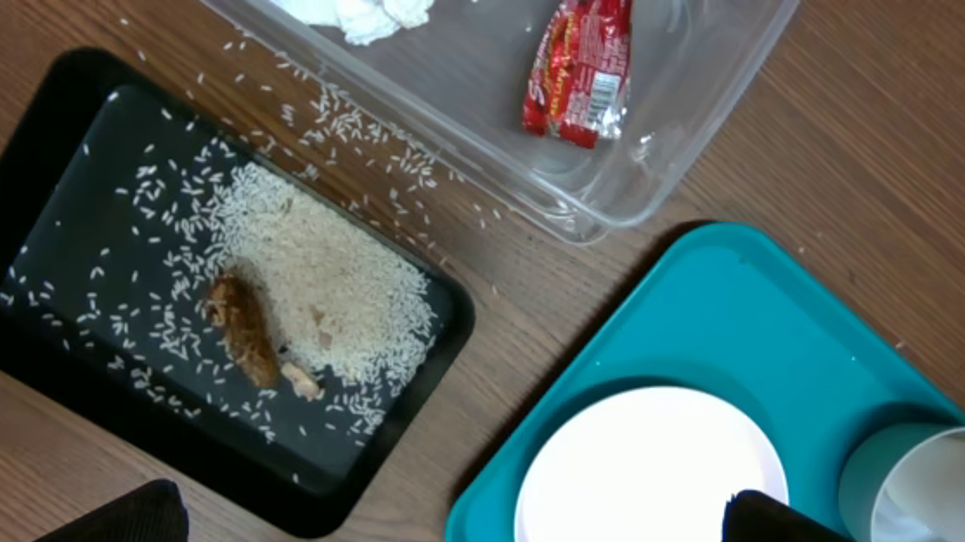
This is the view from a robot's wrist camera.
What lateral offset separates the black tray at (49,215) from the gripper's fingertips? In millimetres, please. Format: JSON Use signs: + is right.
Answer:
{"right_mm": -251}
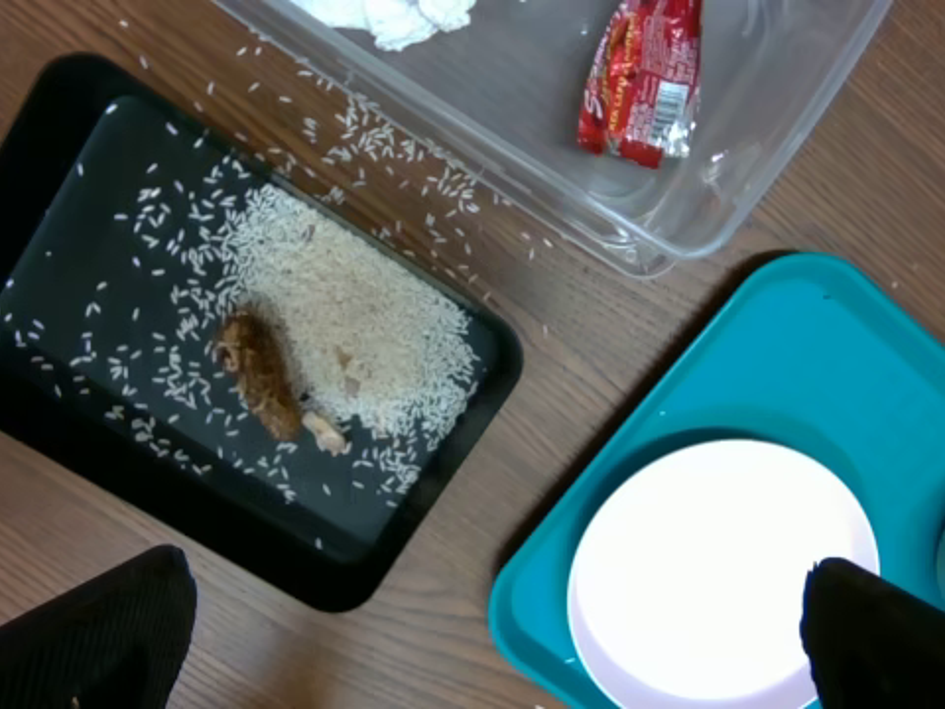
What lateral offset separates the teal tray at (812,373) from the gripper's fingertips? In millimetres, please. Format: JSON Positive means right.
Answer:
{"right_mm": 185}
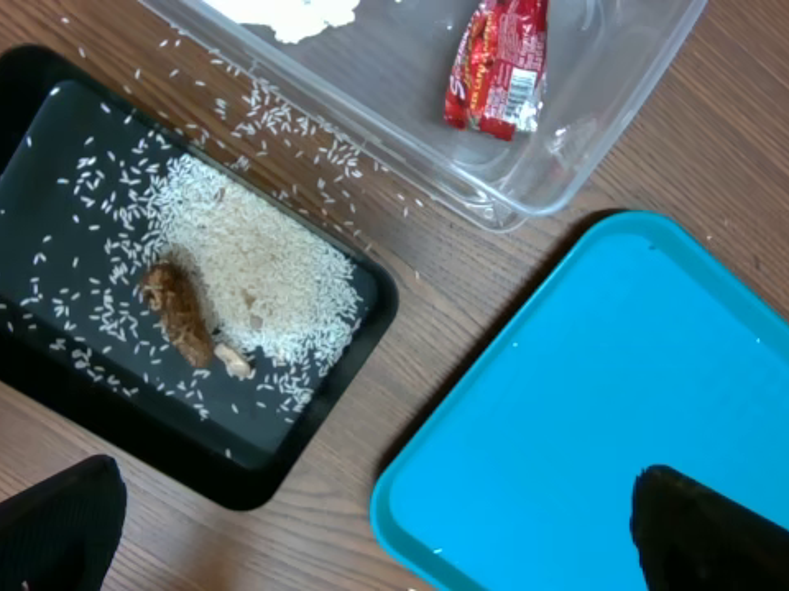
What lateral offset separates the red wrapper at (498,66) from the gripper's fingertips? In millimetres, please. Format: JSON Count right as positive.
Answer:
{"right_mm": 70}
